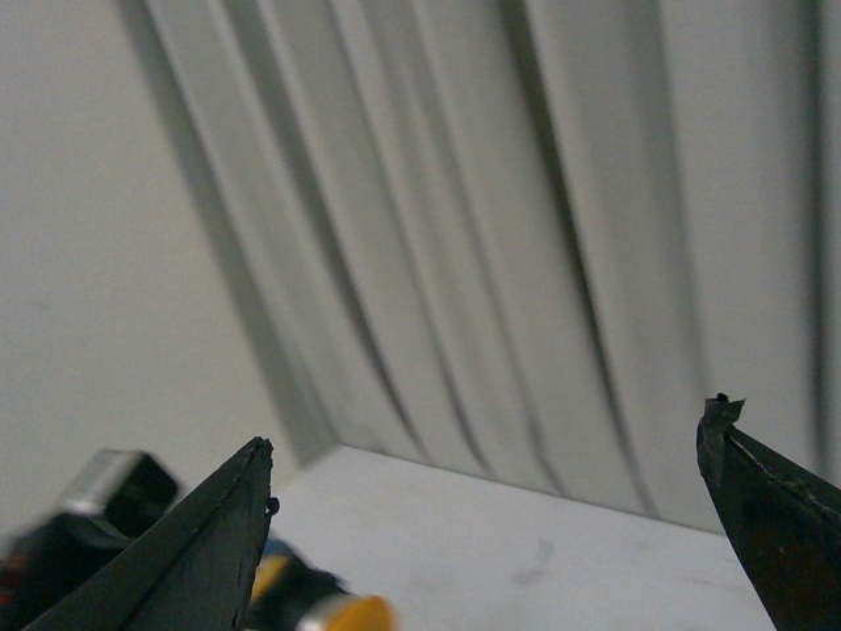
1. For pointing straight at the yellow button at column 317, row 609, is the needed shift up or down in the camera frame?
down
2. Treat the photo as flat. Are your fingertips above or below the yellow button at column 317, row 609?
above
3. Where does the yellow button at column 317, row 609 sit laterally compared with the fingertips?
4.5 cm to the left
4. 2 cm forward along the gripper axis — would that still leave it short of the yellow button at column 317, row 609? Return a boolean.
true
